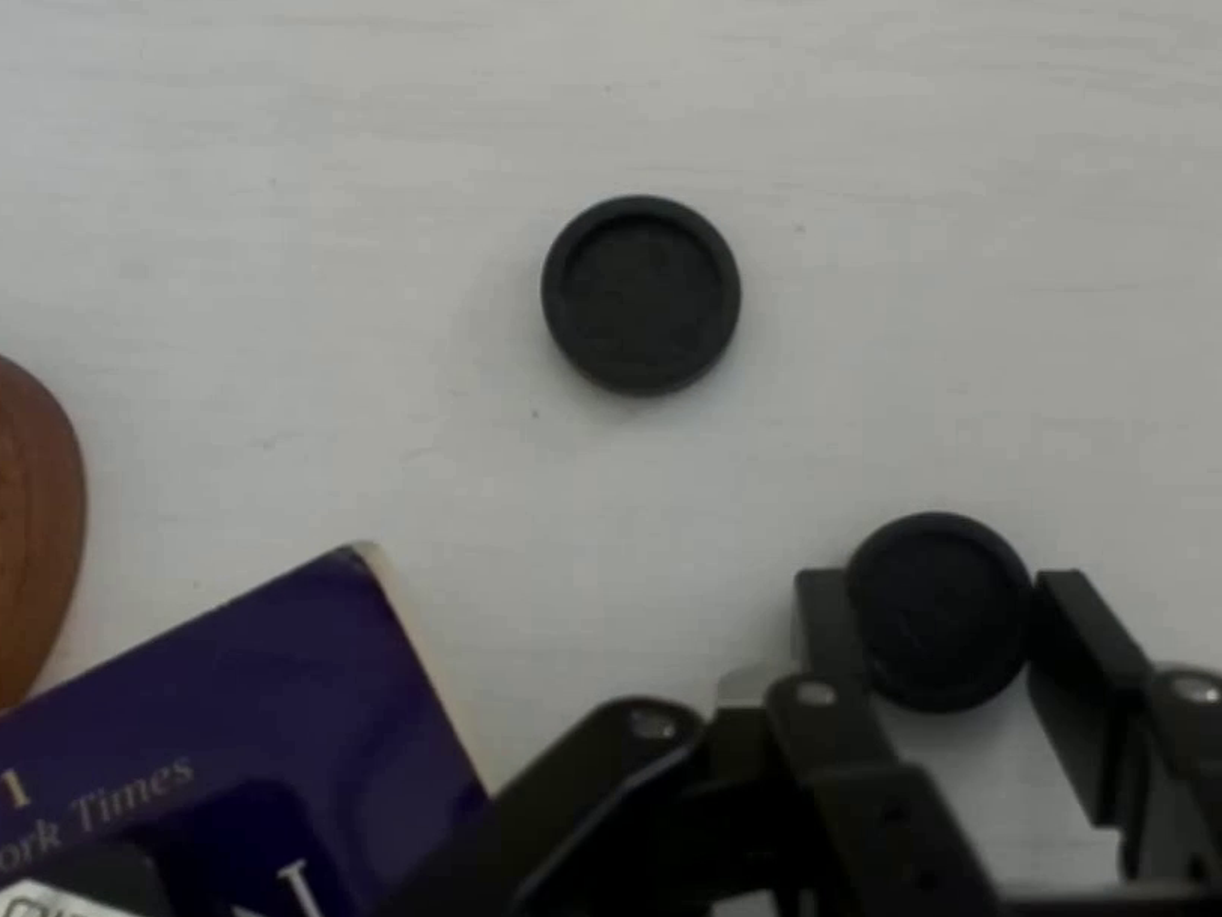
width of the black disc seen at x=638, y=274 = 31mm
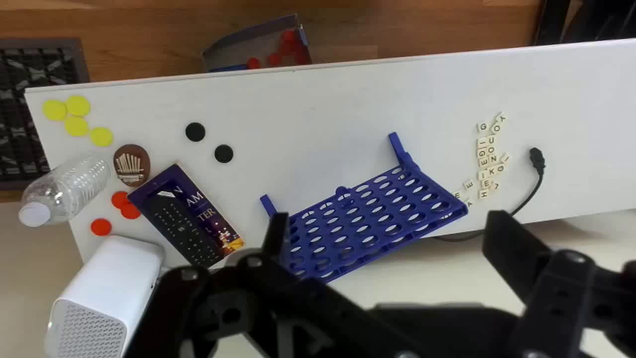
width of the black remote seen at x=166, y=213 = 64mm
